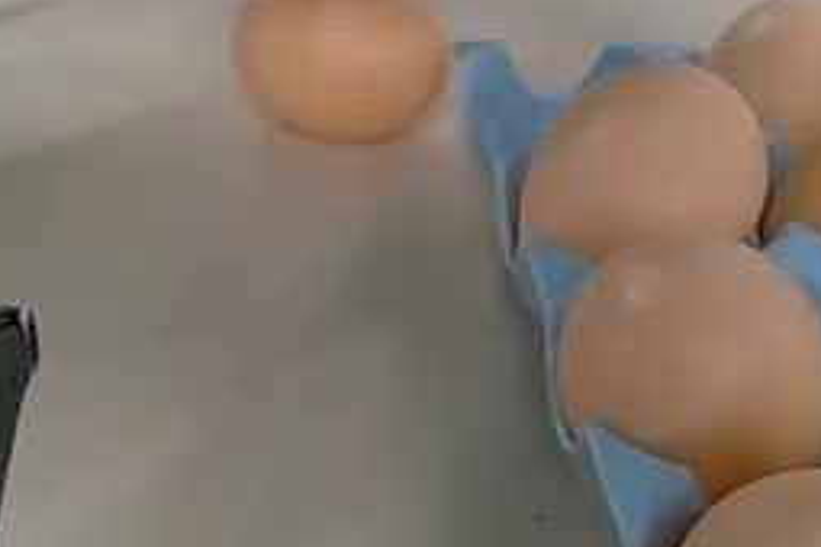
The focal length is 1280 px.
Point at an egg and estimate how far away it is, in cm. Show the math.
Pixel: (339, 53)
Opposite edges: (233, 54), (445, 54)
Apparent size = 445 − 233 = 212 px
Physical size ≈ 5.0 cm
Distance from the camera = focal length × physical size ÷ apparent size = 1280 × 5.0 ÷ 212 = 30.2 cm
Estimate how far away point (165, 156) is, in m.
0.295
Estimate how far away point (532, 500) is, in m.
0.220
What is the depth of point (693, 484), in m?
0.179
